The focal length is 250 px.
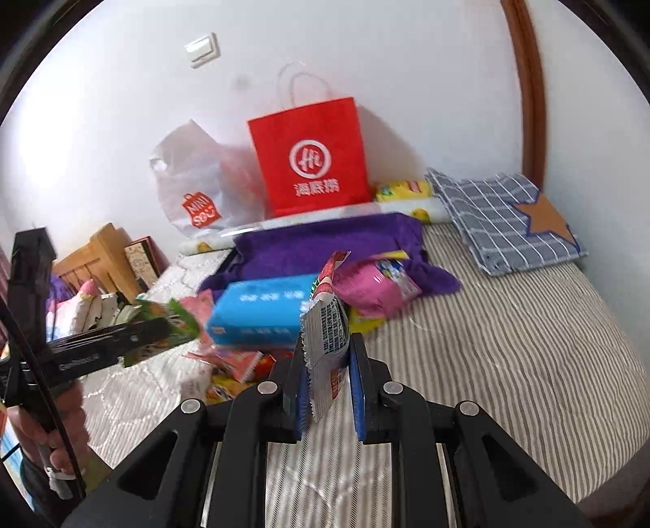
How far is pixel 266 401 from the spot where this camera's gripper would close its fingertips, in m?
0.064

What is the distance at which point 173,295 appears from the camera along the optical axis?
44.6 centimetres

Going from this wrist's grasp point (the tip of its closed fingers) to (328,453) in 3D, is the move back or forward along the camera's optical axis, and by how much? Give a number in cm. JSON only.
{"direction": "forward", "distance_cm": 5.1}

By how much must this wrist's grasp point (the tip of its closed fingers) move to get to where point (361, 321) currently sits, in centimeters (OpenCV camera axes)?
(3.5, 1.5, 15.4)

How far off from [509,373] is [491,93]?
62.7cm

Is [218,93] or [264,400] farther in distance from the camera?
[218,93]

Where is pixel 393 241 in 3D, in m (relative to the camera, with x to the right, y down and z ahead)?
(0.111, -0.062, 0.429)

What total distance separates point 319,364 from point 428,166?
616 millimetres

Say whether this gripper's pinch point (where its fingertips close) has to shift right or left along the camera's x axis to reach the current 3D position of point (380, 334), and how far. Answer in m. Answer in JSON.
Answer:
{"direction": "right", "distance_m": 0.058}

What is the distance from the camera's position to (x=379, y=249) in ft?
1.387

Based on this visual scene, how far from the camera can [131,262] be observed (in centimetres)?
79.0

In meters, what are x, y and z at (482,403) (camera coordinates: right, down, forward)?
(0.145, 0.120, 0.184)

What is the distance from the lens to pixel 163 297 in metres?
0.450

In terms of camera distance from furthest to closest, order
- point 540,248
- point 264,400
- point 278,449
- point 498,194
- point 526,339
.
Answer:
point 498,194 → point 540,248 → point 526,339 → point 278,449 → point 264,400

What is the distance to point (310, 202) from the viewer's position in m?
0.540

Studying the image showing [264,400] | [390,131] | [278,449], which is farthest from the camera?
[390,131]

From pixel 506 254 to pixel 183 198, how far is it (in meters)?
0.667

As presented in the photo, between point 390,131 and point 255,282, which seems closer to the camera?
point 255,282

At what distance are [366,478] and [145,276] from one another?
3.381 ft

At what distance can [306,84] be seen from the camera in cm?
45.4

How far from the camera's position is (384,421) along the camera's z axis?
65mm

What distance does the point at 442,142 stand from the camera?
1.679 ft

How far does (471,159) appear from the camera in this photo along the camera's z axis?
1.717ft

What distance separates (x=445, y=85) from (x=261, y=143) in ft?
1.484

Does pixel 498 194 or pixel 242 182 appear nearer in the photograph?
pixel 498 194

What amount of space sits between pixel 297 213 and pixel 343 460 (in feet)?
1.637

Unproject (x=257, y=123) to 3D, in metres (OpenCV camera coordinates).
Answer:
(-0.151, -0.318, 0.435)
